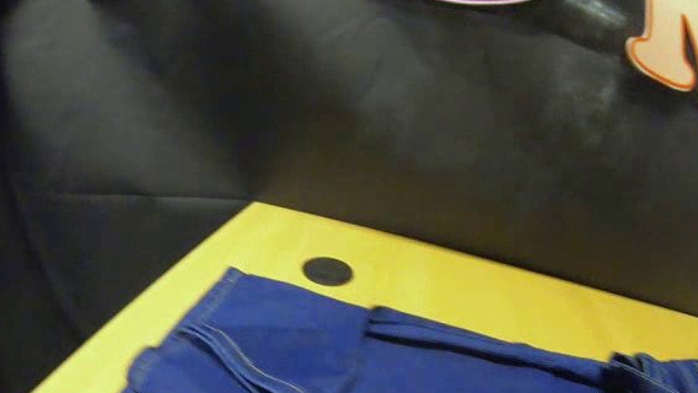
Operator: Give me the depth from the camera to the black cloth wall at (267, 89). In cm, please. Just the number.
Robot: 45
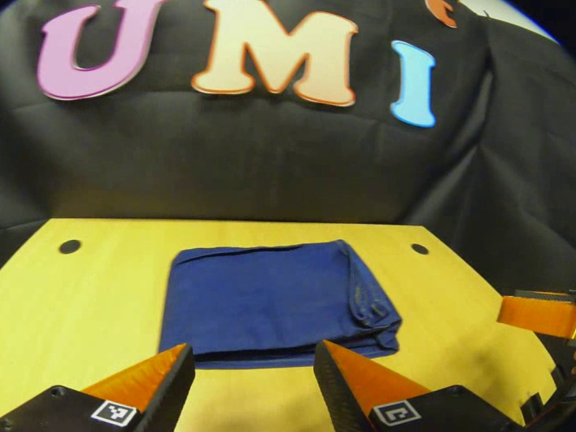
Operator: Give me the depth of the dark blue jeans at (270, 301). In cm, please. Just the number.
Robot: 33
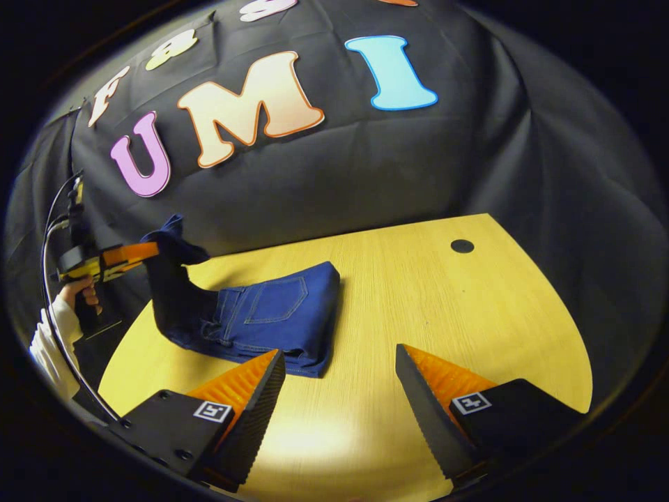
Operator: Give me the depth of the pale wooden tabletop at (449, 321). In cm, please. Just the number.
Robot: 31
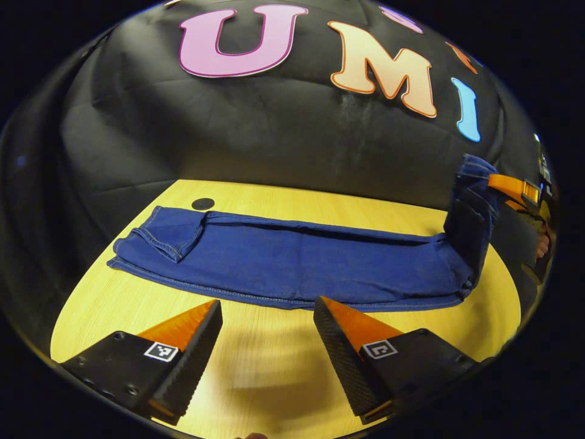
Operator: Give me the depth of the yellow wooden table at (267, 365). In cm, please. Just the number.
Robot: 16
